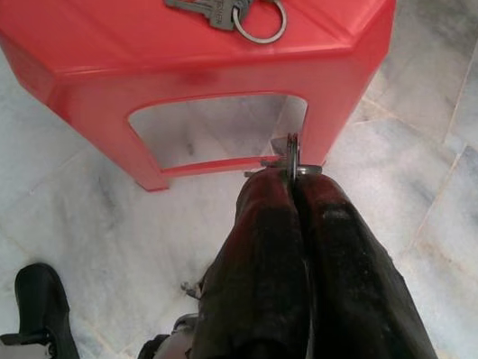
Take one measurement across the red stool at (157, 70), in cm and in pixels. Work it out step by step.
Real size ~ 25.7 cm
Edges: (13, 70), (375, 70)
Size in pixels = 375 - 13 = 362 px
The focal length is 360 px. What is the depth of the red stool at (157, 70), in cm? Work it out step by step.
Depth = focal length * real size / size in pixels = 360 * 25.7 / 362 = 25.6 cm
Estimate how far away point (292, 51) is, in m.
0.24
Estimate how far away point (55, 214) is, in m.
0.64
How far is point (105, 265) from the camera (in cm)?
63.1
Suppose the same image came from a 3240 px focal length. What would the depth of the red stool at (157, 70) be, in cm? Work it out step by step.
Depth = focal length * real size / size in pixels = 3240 * 25.7 / 362 = 230.0 cm
